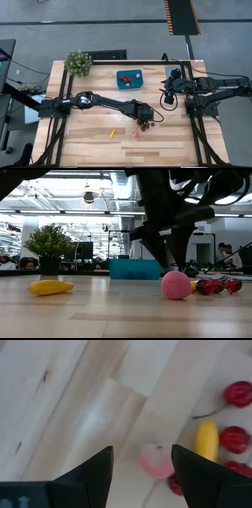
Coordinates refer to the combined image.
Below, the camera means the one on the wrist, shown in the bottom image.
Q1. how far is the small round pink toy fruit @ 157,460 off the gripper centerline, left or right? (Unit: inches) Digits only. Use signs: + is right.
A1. +0.5

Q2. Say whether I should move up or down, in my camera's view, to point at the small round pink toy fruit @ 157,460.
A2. down

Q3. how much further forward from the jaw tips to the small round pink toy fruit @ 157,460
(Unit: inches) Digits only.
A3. 0.3

